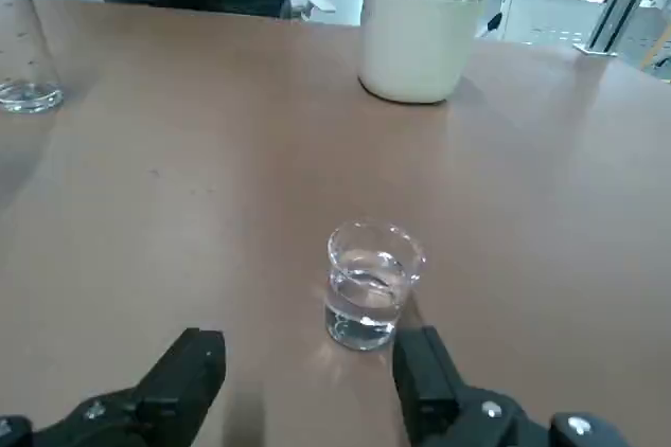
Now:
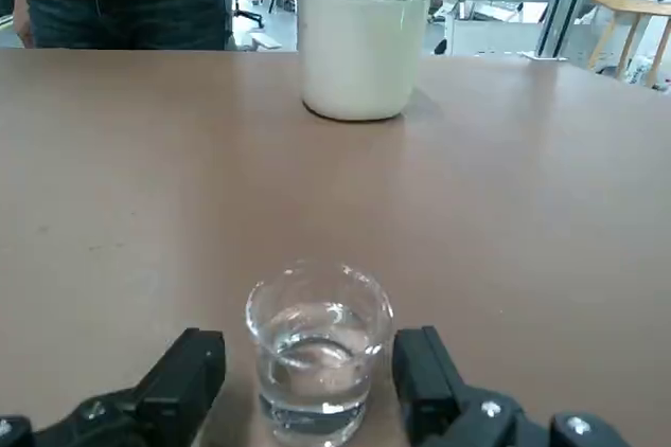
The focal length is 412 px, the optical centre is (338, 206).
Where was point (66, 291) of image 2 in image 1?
[180, 221]
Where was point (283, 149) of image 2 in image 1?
[340, 123]
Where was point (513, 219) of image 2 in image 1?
[529, 206]
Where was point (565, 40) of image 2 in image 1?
[620, 34]
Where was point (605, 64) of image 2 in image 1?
[670, 53]
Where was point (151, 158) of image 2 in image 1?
[231, 120]
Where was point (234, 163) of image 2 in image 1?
[299, 132]
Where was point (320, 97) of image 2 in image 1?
[375, 78]
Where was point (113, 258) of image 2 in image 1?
[211, 201]
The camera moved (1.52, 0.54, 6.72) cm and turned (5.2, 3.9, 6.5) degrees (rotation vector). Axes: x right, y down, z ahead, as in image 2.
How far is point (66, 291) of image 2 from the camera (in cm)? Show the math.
In image 1: (180, 221)
Lens distortion: small
Corrected for the turn = (180, 221) rotated by (-5.2, -3.9, -6.5) degrees = (150, 280)
Parallax in x = 150 − 66 = 84 px
Pixels from centre = 150 − 338 = -188 px
Depth = (focal length × move right − pixels from centre × move ahead) ÷ parallax = (412 × 1.52 − (-188) × 6.72) ÷ 84 = (626.24 − (-1263.36)) ÷ 84 = 1889.6 ÷ 84 = 22.5 cm
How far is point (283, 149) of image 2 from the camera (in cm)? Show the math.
In image 1: (340, 123)
Lens distortion: small
Corrected for the turn = (340, 123) rotated by (-5.2, -3.9, -6.5) degrees = (305, 163)
Parallax in x = 305 − 283 = 22 px
Pixels from centre = 305 − 338 = -33 px
Depth = (focal length × move right − pixels from centre × move ahead) ÷ parallax = (412 × 1.52 − (-33) × 6.72) ÷ 22 = (626.24 − (-221.76)) ÷ 22 = 848 ÷ 22 = 38.5 cm
